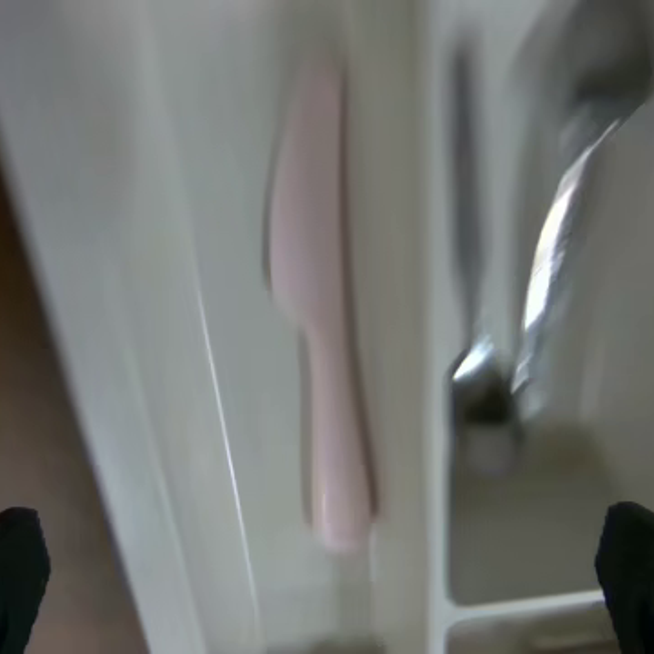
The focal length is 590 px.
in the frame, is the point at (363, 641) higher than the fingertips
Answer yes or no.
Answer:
no
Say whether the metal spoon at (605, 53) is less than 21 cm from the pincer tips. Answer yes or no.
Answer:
yes
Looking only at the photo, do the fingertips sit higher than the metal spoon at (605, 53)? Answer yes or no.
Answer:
no
